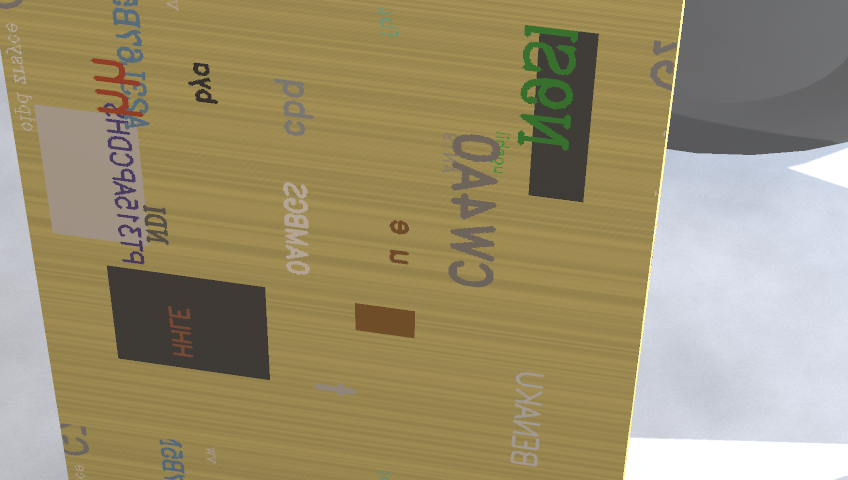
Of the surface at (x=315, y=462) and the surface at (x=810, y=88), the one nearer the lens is the surface at (x=315, y=462).
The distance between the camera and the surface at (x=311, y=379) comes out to sixty-two centimetres.
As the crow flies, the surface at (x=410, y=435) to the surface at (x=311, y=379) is four centimetres.
